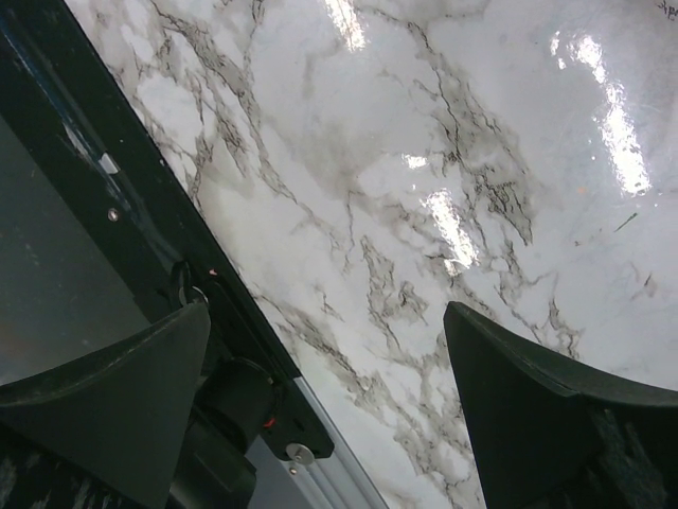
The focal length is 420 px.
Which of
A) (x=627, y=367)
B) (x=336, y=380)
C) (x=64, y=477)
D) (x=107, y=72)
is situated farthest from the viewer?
(x=336, y=380)

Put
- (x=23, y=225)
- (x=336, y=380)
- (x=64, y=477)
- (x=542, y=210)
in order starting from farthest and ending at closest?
(x=23, y=225) → (x=336, y=380) → (x=542, y=210) → (x=64, y=477)

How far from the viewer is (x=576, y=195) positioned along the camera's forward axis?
0.219 meters

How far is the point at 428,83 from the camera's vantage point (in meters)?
0.219

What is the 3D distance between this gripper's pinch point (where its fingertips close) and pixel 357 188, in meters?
0.129

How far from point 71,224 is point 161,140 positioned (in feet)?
0.481

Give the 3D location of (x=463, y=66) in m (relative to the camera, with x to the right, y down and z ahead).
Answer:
(0.062, -0.097, 0.210)

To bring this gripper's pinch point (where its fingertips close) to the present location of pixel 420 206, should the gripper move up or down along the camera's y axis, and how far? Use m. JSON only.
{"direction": "up", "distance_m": 0.050}

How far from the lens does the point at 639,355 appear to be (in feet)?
0.811

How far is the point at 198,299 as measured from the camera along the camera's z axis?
35.3cm

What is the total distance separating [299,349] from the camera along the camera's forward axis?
34.5cm

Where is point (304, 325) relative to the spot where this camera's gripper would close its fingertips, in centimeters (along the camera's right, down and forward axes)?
(-2.4, 3.5, 18.2)

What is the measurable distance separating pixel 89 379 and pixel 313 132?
0.203 metres

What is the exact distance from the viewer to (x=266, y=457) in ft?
1.439

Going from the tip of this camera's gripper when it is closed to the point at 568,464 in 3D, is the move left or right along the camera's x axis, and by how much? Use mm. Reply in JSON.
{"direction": "right", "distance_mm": 44}

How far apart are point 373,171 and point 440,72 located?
6.6 cm

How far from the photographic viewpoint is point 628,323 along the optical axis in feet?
0.790

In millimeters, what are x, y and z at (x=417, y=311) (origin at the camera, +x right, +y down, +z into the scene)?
(52, 38, 288)

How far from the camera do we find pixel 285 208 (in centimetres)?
28.6

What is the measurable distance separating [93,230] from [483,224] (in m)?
0.324

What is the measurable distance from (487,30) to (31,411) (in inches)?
8.83

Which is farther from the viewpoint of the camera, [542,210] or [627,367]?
[627,367]

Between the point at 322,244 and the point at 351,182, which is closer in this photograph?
the point at 351,182

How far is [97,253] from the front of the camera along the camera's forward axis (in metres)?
0.377

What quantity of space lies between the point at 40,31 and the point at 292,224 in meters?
0.225

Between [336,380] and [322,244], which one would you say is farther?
[336,380]

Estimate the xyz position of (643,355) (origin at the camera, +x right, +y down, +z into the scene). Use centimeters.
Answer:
(18.1, 5.9, 24.6)
